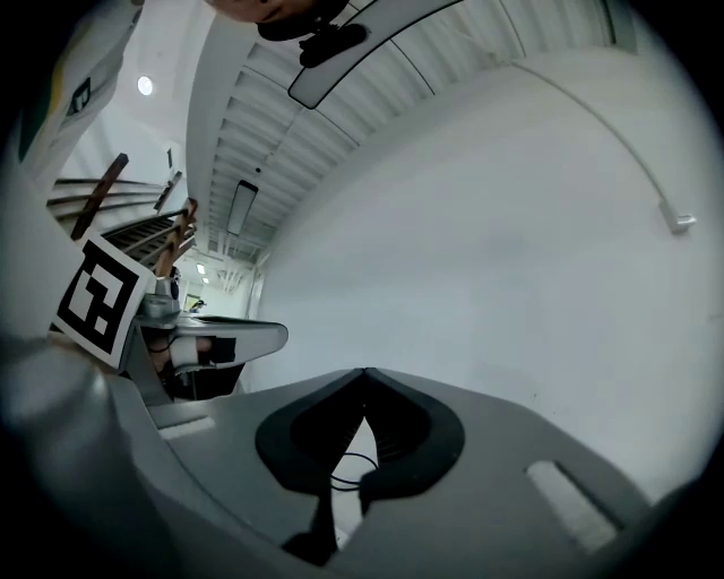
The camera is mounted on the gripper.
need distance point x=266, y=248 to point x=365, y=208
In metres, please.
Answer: Around 3.036 metres, point to point.
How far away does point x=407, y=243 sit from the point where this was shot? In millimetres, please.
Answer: The depth is 629 millimetres.
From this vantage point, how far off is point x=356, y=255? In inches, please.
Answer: 33.1 inches.
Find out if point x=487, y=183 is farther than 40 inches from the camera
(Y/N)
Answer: N
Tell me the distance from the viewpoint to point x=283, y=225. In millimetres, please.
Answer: Maybe 2499 millimetres.
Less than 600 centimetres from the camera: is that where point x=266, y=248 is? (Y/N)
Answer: Y
